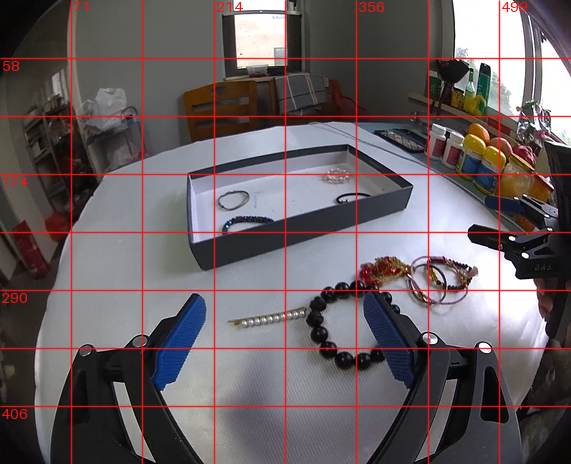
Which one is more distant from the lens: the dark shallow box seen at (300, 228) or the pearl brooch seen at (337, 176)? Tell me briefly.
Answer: The pearl brooch is farther.
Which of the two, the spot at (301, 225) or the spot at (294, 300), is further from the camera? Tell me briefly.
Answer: The spot at (301, 225) is the more distant one.
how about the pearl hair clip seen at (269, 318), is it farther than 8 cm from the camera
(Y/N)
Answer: Y
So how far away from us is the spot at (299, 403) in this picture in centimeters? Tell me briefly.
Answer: I'd estimate 12.7 cm.
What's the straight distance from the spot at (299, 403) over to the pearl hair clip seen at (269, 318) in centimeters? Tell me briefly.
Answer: roughly 7.7 cm
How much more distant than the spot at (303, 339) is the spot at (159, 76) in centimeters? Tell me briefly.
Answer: About 64.3 cm.
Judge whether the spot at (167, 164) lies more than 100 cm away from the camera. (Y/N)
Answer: N
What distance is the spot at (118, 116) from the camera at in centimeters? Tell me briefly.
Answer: 72.3 cm or so.
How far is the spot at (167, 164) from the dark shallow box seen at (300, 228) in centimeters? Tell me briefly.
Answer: roughly 40.3 cm
